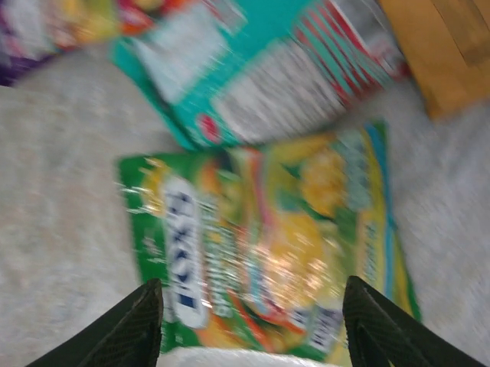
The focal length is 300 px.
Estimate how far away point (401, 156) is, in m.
0.167
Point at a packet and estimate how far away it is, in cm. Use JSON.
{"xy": [254, 235], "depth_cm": 16.0}
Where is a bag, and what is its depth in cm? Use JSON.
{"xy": [442, 34], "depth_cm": 13.5}
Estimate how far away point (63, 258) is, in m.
0.262
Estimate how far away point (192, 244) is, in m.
0.183
